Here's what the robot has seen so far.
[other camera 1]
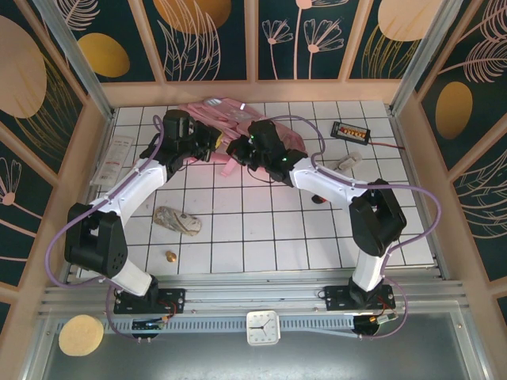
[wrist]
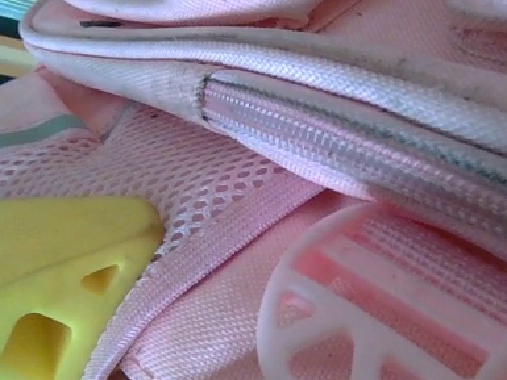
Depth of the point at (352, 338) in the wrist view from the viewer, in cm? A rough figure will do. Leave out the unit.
7
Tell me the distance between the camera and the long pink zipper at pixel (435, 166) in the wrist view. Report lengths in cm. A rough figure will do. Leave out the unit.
7
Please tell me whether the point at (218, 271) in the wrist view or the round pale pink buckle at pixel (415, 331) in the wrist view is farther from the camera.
point at (218, 271) in the wrist view
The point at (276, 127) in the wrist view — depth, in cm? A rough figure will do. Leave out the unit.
9
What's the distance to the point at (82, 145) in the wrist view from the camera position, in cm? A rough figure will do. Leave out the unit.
13
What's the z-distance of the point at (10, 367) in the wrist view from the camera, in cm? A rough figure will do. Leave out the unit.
8
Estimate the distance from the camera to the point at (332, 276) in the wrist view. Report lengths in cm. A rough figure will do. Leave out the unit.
8
